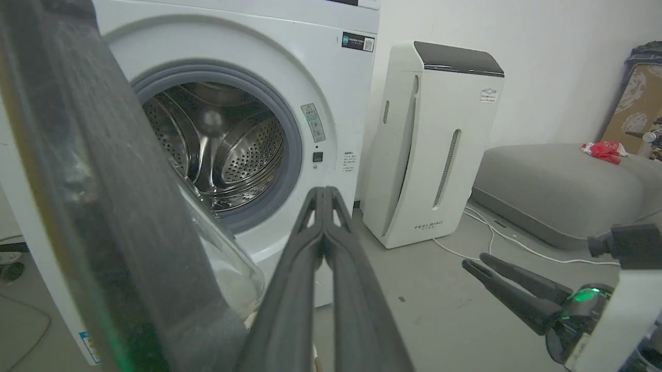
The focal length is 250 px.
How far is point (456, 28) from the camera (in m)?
1.04
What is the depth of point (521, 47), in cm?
118.6
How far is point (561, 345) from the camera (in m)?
0.21
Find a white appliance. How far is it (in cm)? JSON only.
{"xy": [445, 79], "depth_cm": 72.9}
